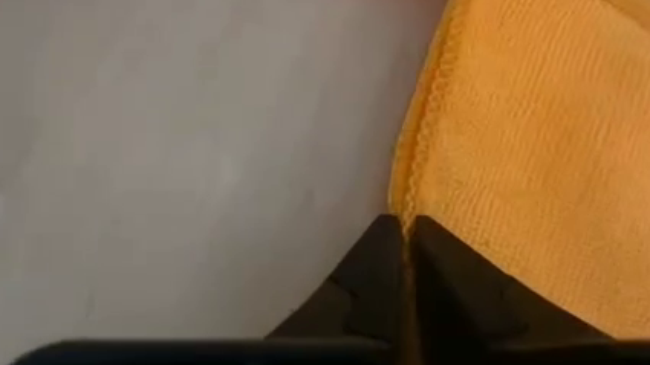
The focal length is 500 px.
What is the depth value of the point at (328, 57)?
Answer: 5.0 in
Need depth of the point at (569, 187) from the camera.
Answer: 4.7 in
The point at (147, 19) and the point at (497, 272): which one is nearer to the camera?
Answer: The point at (497, 272)
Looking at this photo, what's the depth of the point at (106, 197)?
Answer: 4.6 in
